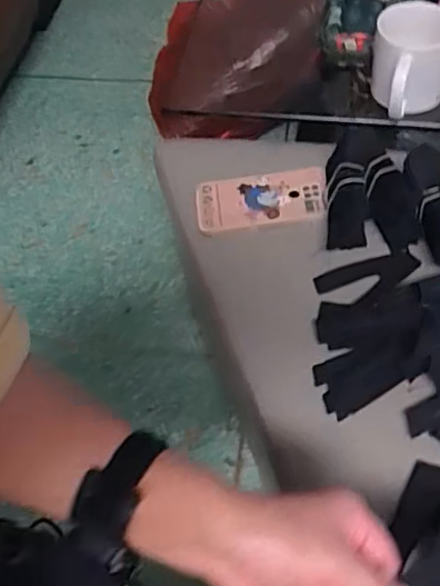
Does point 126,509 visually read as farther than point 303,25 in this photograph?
No

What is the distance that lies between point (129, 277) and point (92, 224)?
0.14 metres

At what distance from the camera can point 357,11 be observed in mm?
763

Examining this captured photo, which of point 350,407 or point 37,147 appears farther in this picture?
point 37,147

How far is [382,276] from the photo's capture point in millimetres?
654

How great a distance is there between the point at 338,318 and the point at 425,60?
11.97 inches

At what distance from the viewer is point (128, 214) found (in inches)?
48.71

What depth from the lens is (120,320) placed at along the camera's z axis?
1.11 meters

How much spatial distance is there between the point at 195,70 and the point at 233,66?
3.81 inches

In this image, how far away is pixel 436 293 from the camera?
0.60 metres

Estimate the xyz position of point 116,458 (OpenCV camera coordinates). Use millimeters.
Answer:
(-58, 94, 376)

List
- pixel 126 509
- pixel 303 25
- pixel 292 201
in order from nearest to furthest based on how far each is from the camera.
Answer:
pixel 126 509
pixel 292 201
pixel 303 25

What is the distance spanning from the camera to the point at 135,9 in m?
1.59

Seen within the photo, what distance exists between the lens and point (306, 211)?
2.330 feet

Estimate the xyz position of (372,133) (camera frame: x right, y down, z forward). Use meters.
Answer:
(0.185, -0.192, 0.736)

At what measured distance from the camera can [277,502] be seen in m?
0.36

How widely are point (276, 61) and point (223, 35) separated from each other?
4.96 inches

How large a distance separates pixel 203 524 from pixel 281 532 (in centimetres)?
4.3

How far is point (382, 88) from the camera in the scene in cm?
71.4

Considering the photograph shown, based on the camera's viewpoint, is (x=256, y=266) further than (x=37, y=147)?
No

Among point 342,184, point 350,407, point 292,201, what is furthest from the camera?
point 292,201

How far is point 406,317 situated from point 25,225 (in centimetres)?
85.5

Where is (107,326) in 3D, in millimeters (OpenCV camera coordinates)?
(-187, 53, 1106)
